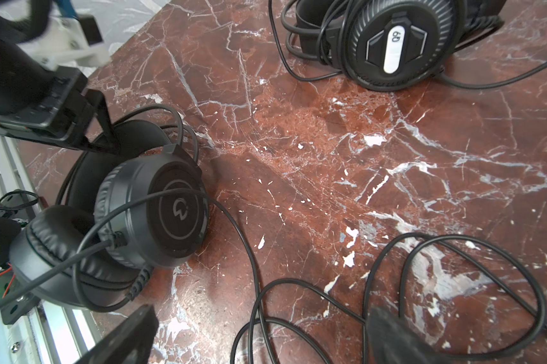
(1) Does reaching the ridged earcup at pixel <394, 43> mean moving the hand left or right?
Solution: right
(2) Sideways, where's the smooth earcup at pixel <165, 211> compared to the fingertips? A rough figure will do. Write numbers in words.
Solution: left eight centimetres
(3) How far is the ridged earcup at pixel <394, 43> beyond where the jaws currently end, along the gripper axis? A rough figure will do. Write numbers in words.
Solution: seventeen centimetres
(4) in gripper frame, up/down to the ridged earcup at pixel <394, 43>? A rough figure will do. Write numbers in words.
Solution: up eleven centimetres
